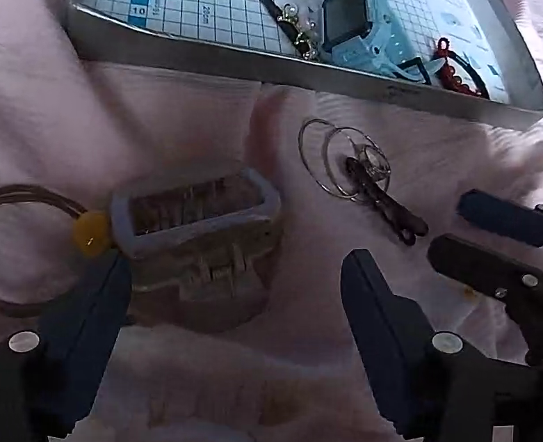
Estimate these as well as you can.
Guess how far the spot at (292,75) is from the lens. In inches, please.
approx. 8.0 inches
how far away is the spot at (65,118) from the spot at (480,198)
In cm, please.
approx. 20.7 centimetres
